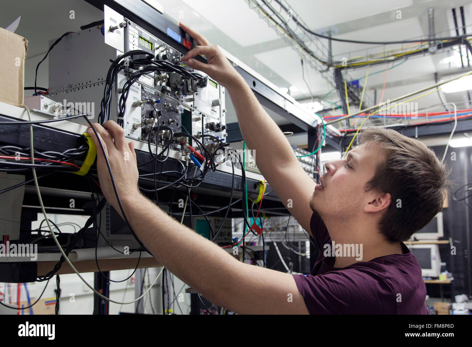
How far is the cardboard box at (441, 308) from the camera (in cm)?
383.8
